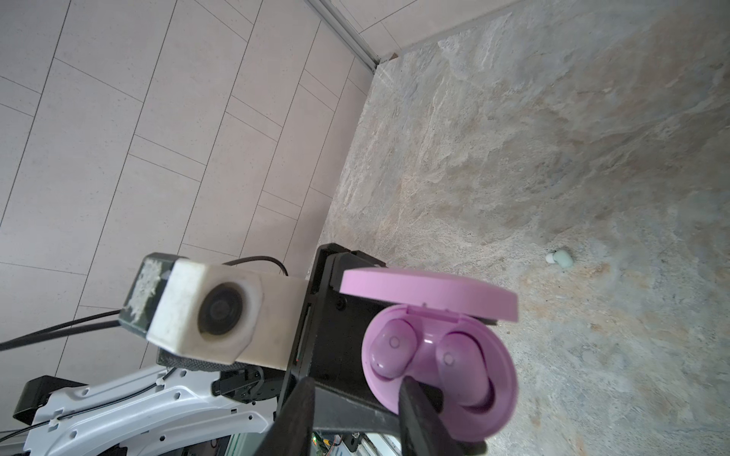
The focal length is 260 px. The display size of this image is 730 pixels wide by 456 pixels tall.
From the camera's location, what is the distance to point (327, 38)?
67.2 cm

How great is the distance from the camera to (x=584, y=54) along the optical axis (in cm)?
35.6

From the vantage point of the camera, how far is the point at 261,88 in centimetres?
61.0

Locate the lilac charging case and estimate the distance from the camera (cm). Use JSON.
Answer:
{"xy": [438, 375], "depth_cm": 9.3}

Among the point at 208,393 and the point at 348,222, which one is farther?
the point at 348,222

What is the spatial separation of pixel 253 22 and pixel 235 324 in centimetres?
70.2

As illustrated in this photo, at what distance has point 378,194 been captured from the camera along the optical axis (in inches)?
23.13

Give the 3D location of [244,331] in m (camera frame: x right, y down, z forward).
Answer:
(-0.045, 0.033, 0.107)

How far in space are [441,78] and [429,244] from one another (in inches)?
13.21

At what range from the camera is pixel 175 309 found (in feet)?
0.296

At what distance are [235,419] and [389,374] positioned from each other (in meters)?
0.398

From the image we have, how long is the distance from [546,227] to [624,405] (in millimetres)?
193

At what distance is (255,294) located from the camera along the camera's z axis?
0.359 feet

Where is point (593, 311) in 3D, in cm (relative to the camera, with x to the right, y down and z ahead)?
(27.6, 6.8, 29.0)

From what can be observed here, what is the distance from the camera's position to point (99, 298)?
0.518m

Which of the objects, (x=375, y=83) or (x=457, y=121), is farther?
(x=375, y=83)

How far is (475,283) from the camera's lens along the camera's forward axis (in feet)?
0.219
